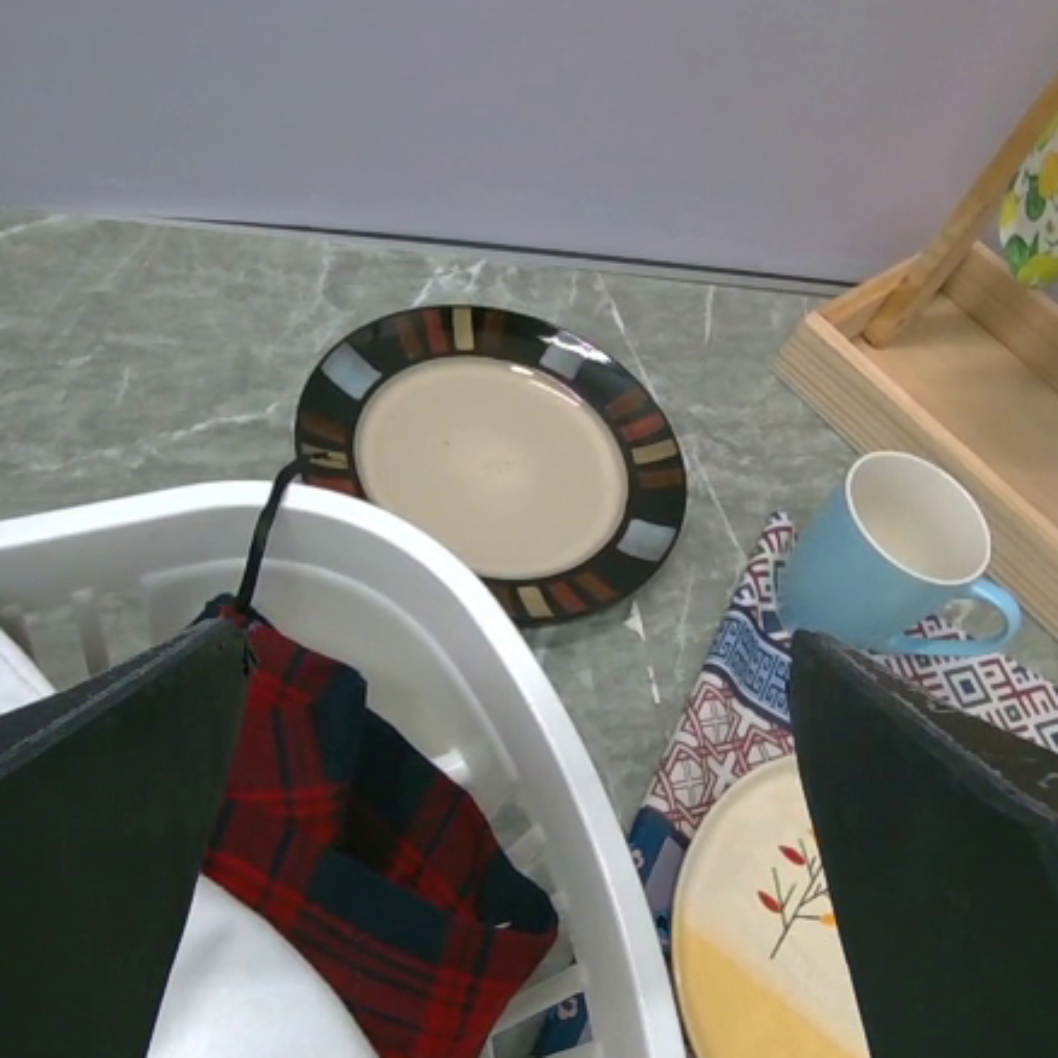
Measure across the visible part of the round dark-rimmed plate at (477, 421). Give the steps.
Physical span ~ 22.3 cm
Opposite edges: (343, 341), (664, 556)
Span in pixels = sqrt((664 - 343)**2 + (556 - 341)**2) = 386 px
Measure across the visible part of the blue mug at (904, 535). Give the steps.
Physical span ~ 10.9 cm
Opposite edges: (895, 650), (911, 458)
Span in pixels = sqrt((911 - 895)**2 + (650 - 458)**2) = 193 px
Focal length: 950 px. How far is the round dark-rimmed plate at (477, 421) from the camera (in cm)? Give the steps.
Distance = focal length * physical span / span in pixels = 950 * 22.3 / 386 = 54.9 cm
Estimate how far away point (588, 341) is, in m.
0.601
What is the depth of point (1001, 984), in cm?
7.8
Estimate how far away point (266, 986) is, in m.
0.242
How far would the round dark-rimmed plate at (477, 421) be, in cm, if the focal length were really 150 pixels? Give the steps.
Distance = focal length * physical span / span in pixels = 150 * 22.3 / 386 = 8.7 cm
